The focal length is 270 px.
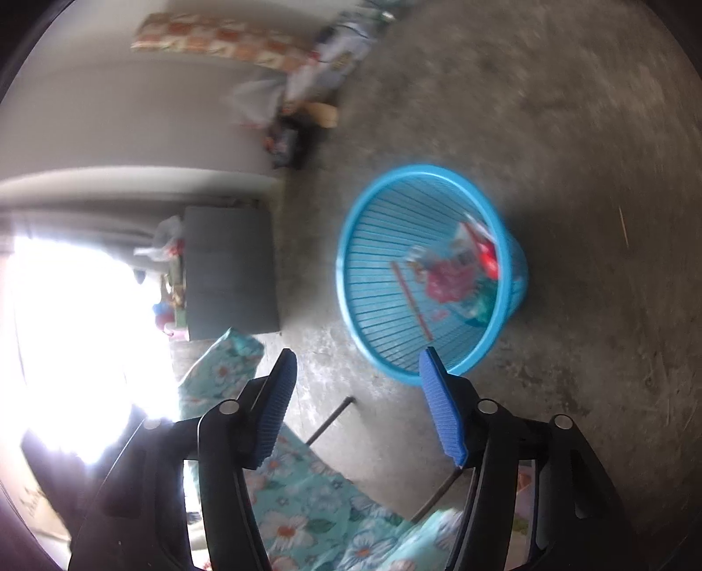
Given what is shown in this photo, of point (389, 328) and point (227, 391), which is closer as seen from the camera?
point (389, 328)

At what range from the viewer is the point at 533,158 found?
346 mm

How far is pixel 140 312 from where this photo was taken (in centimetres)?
173.3

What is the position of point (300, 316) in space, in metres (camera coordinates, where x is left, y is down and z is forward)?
(0.205, 0.101, 0.957)

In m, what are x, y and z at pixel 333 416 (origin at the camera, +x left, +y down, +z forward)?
(0.073, 0.386, 0.754)

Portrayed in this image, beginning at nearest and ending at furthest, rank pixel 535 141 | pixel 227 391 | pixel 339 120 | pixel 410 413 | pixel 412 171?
pixel 412 171, pixel 535 141, pixel 227 391, pixel 410 413, pixel 339 120

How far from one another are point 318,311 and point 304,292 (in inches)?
4.26

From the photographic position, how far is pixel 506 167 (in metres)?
0.39

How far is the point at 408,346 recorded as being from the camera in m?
0.35

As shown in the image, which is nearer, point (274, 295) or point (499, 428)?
point (499, 428)

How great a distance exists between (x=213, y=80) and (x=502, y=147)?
1.22 m

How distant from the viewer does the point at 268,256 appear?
1.12 m

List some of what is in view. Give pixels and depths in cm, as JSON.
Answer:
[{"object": "wrappers", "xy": [456, 267], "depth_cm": 36.3}]

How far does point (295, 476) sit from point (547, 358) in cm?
42.5

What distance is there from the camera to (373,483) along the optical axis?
0.68m

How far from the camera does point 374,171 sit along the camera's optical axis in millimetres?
643

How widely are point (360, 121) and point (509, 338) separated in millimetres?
683

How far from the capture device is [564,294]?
0.33m
